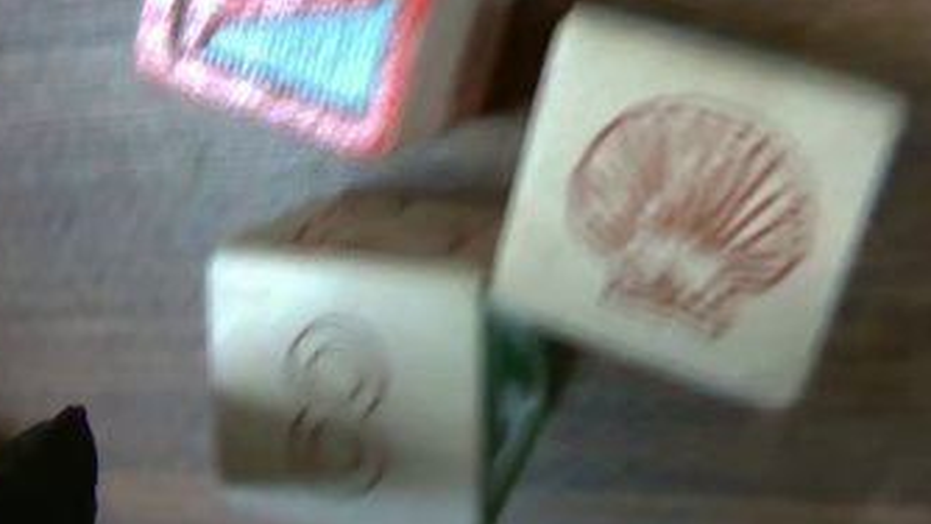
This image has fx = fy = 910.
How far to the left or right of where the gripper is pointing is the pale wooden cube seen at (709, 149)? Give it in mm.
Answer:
right 16 mm
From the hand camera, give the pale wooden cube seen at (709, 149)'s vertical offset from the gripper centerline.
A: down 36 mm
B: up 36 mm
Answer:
B: up 36 mm
